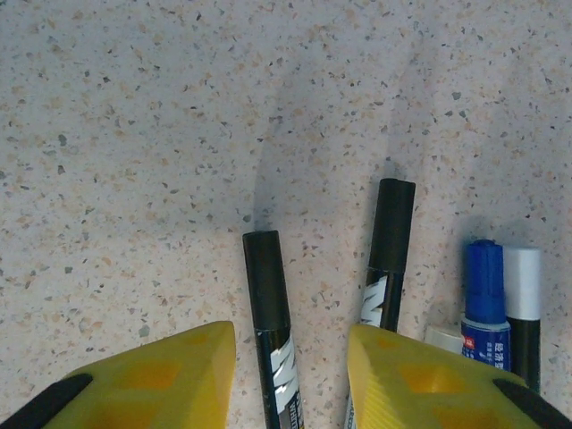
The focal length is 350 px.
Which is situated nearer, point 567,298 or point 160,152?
point 160,152

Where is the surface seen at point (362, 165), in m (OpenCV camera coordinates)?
(0.034, -0.021, 0.153)

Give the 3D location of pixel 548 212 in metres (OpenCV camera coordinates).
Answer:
(0.126, -0.001, 0.165)

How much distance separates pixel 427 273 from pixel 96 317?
14.3cm

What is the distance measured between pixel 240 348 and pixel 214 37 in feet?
0.430

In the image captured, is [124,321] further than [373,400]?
Yes

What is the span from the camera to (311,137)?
0.150 m

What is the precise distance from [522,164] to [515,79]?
0.132 ft

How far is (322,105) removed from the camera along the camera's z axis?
150mm

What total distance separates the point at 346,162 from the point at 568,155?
0.111m

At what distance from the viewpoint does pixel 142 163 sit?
0.141 m

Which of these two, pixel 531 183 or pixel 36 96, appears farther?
pixel 531 183

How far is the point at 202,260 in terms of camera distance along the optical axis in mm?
145

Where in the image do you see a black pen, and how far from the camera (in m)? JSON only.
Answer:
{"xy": [268, 332], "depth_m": 0.135}

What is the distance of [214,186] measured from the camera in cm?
14.5

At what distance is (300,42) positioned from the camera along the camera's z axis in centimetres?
14.9

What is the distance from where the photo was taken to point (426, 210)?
0.515 ft

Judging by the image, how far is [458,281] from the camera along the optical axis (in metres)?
0.160
